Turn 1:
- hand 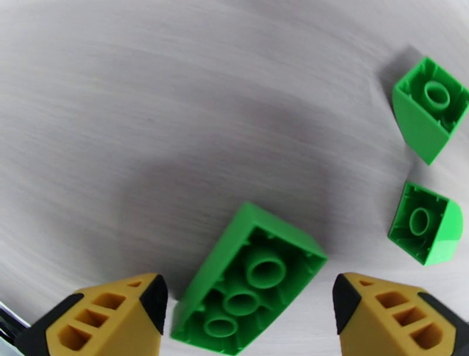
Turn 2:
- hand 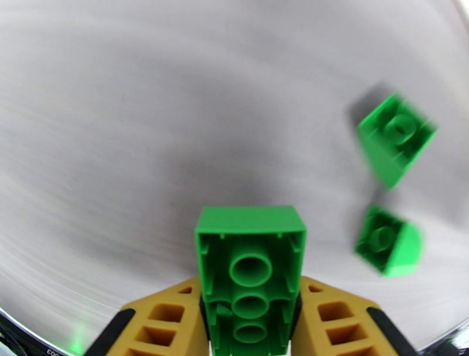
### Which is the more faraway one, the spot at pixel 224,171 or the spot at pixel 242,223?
spot at pixel 224,171

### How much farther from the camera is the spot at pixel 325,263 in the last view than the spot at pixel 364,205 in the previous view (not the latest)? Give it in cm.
3

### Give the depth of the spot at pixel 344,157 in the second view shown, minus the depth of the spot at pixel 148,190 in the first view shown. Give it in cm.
3

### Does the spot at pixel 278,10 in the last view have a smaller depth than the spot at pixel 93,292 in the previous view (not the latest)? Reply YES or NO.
NO.

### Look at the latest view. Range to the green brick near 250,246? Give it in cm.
7

